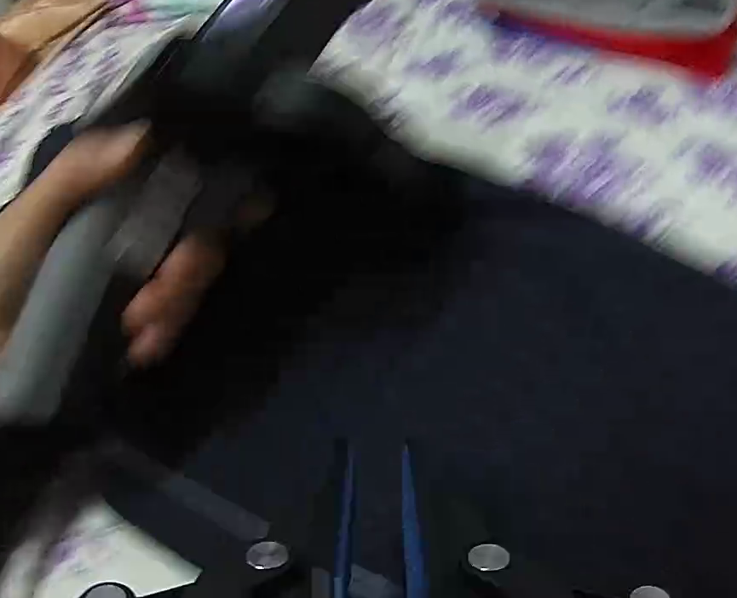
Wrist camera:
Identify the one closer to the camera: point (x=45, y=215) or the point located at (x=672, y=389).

point (x=45, y=215)

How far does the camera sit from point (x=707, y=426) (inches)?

6.5

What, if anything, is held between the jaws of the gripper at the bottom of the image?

The gripper does not appear to be holding anything between its jaws.

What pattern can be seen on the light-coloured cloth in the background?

The cloth has purple, flower-like patches on a white background.

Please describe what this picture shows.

The picture is a blurred view from above a gripper, showing a large dark fabric item on a white cloth with a purple pattern, with a person's hand holding a dark and grey device on the left.

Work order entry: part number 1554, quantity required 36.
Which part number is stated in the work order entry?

Part number 1554.

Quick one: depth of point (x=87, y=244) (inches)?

5.8

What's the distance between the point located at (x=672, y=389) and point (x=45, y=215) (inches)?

9.3

